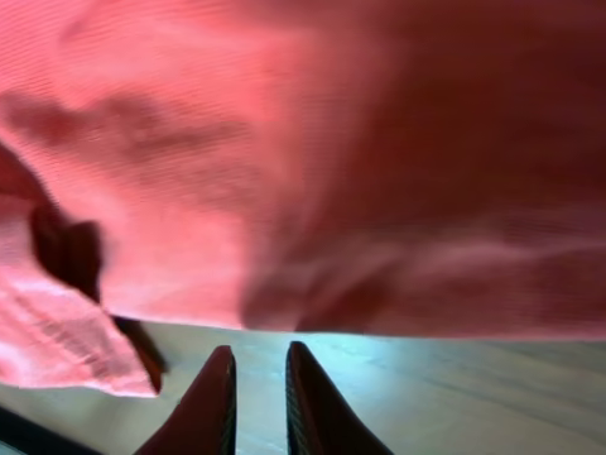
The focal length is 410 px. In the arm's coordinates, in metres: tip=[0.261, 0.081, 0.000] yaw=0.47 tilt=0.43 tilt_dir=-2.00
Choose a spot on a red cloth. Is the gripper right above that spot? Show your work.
Red cloth: at (369, 166)
Spot straight below the gripper: (276, 327)
Gap right in the picture ≈ 0.016 m
Gap up in the picture ≈ 0.050 m
Picture right, in the arm's axes = (cos(yaw), sin(yaw)) = (cos(0.47), sin(0.47)) = (0.892, 0.453)
Picture up, in the arm's axes = (-sin(yaw), cos(yaw)) = (-0.453, 0.892)
Move = gap right × picture right + gap up × picture up = 0.016 × (0.892, 0.453) + 0.050 × (-0.453, 0.892) = (-0.008, 0.052) m
Target = tip + move = (0.261, 0.081) + (-0.008, 0.052) = (0.253, 0.133) m
Distance to move = √((-0.008)² + 0.052²) = 0.053 m
Lined up (within 0.02 m)? 0.053 ≥ 0.02, so no
